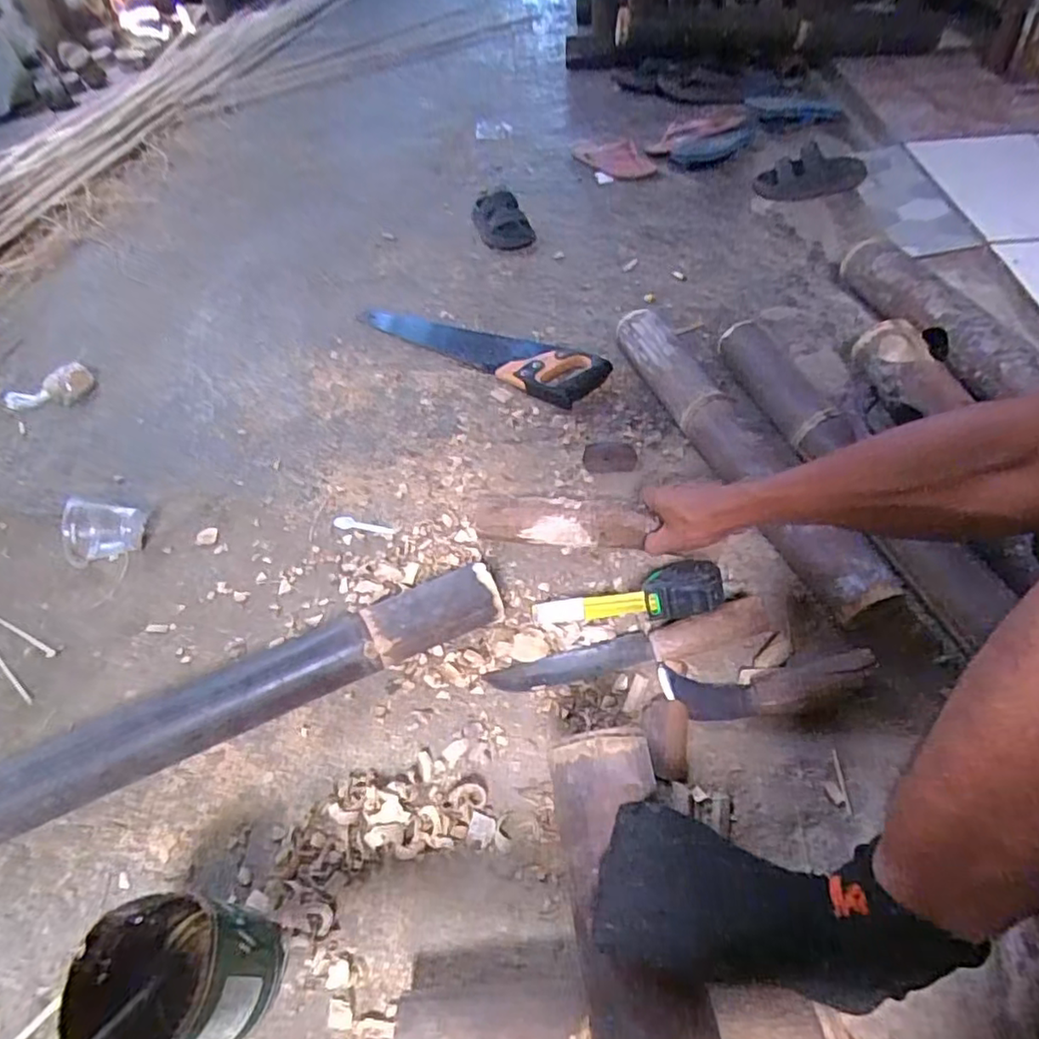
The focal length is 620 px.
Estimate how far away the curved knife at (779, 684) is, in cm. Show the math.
Edges: (659, 683), (875, 665)
True size across the view ≈ 21.3 cm
Size in pixels = √((875 - 659)² + (683 - 665)²) = 217 px
Depth = focal length · true size / size in pixels = 620 · 21.3 / 217 = 60.9 cm
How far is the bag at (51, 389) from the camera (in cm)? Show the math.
Edges: (10, 411), (94, 371)
True size across the view ≈ 14.8 cm
Size in pixels = √((94 - 10)² + (411 - 371)²) = 93 px
Depth = focal length · true size / size in pixels = 620 · 14.8 / 93 = 98.7 cm
